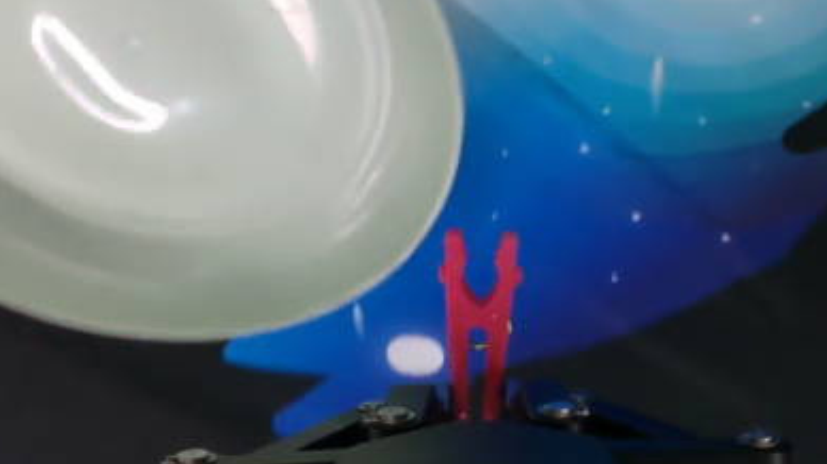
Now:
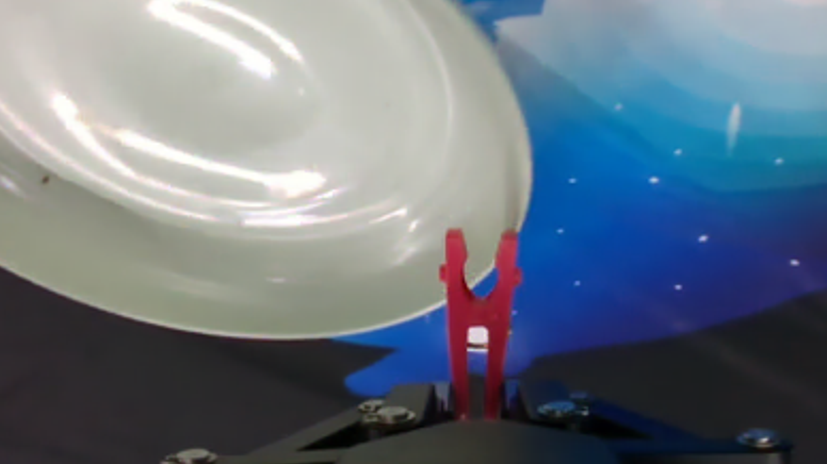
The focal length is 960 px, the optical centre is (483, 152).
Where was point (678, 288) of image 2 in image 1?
[615, 275]
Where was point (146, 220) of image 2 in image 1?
[67, 214]
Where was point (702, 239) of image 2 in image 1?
[635, 217]
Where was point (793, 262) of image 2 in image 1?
[724, 239]
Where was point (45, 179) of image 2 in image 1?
out of view
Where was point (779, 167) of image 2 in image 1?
[703, 126]
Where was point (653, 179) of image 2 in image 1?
[584, 147]
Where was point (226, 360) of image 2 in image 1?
[147, 396]
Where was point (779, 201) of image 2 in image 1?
[703, 166]
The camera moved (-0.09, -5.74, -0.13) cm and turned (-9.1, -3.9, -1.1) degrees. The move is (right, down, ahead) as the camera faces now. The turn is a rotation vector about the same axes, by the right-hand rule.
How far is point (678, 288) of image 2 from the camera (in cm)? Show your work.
Same point in image 1: (615, 275)
Lens distortion: small
Without the rotation = (615, 275) rotated by (9.1, 3.9, 1.1) degrees = (680, 125)
Disparity in y = 125 - 288 = -163 px
Pixels from centre = 125 - 152 = -27 px
Depth = (focal length * move down - pixels from centre * move ahead) / disparity = (960 * (-5.74) - (-27) * (-0.13)) / (-163) = (-5510.4 - 3.51) / (-163) = -5513.91 / (-163) = 33.8 cm
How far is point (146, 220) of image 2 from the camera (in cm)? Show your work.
Same point in image 1: (67, 214)
Lens distortion: small
Without the rotation = (67, 214) rotated by (9.1, 3.9, 1.1) degrees = (142, 54)
Disparity in y = 54 - 220 = -166 px
Pixels from centre = 54 - 152 = -98 px
Depth = (focal length * move down - pixels from centre * move ahead) / disparity = (960 * (-5.74) - (-98) * (-0.13)) / (-166) = (-5510.4 - 12.74) / (-166) = -5523.14 / (-166) = 33.3 cm
